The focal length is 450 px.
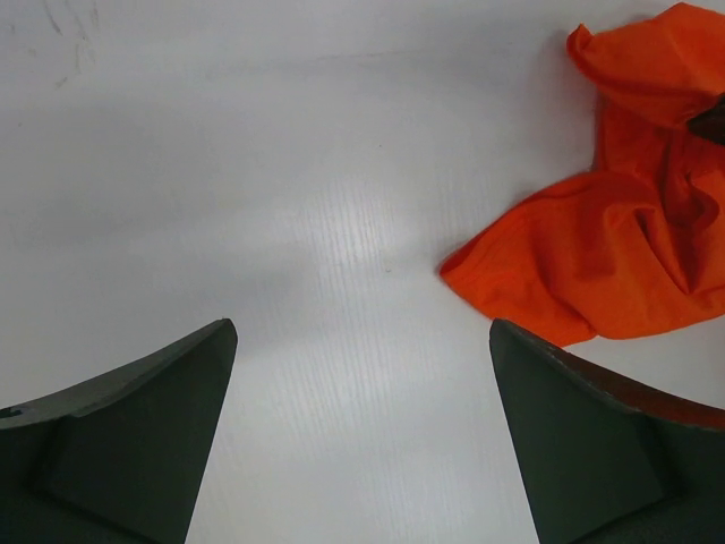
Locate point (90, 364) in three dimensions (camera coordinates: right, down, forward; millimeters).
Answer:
(-158, 49, 252)

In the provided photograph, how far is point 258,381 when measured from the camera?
0.928ft

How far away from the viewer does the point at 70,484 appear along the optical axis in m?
0.07

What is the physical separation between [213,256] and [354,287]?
0.295ft

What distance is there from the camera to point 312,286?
11.22 inches

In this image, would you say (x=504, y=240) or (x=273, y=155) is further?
(x=504, y=240)

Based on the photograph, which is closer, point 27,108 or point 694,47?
point 27,108

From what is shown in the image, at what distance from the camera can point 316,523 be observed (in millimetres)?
308

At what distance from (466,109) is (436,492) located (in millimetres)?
279

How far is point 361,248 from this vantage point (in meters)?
0.29

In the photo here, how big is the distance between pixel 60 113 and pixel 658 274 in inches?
16.21

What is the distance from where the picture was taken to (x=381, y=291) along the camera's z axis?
0.30 metres

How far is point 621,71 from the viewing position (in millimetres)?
310

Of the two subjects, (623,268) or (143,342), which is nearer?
(143,342)

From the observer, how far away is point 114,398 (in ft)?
0.27

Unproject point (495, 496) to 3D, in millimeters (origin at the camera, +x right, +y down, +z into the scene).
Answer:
(104, 174, 353)

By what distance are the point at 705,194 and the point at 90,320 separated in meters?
0.44

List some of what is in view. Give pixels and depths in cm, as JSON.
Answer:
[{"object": "orange t-shirt", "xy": [617, 255], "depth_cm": 31.4}]
